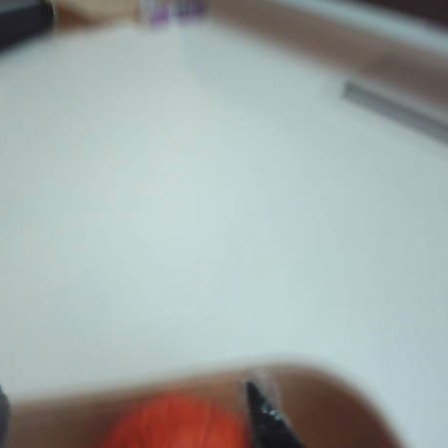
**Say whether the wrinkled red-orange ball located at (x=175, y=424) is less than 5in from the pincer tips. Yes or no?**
Yes

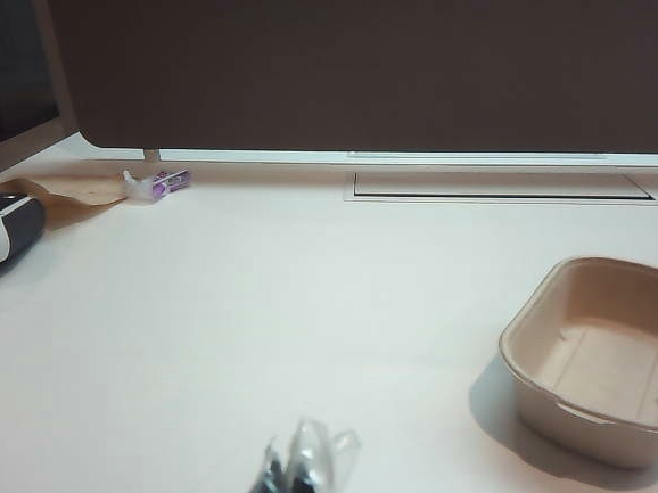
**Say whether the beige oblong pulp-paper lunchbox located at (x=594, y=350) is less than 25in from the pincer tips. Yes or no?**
Yes

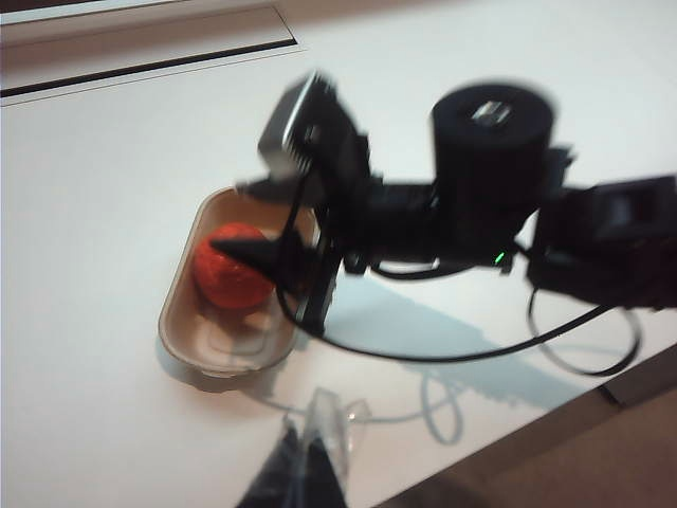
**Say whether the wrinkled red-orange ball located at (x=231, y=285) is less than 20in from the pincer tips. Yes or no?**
Yes

